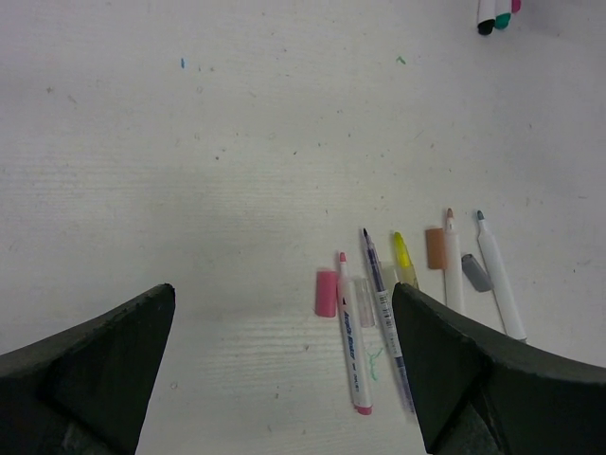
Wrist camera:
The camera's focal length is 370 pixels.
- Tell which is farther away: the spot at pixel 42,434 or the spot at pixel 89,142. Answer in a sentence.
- Of the spot at pixel 42,434 and the spot at pixel 89,142, the more remote from the camera is the spot at pixel 89,142.
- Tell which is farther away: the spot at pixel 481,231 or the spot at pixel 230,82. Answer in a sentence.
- Of the spot at pixel 481,231 and the spot at pixel 230,82, the more remote from the camera is the spot at pixel 481,231.
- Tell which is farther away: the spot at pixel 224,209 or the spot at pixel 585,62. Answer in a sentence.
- Of the spot at pixel 224,209 and the spot at pixel 585,62, the more remote from the camera is the spot at pixel 585,62.
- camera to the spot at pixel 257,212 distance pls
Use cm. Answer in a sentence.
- The depth of the spot at pixel 257,212 is 24.3 cm.
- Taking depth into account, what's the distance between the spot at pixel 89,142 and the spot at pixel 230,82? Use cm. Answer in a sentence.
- The spot at pixel 230,82 lies at a distance from the spot at pixel 89,142 of about 9.4 cm.
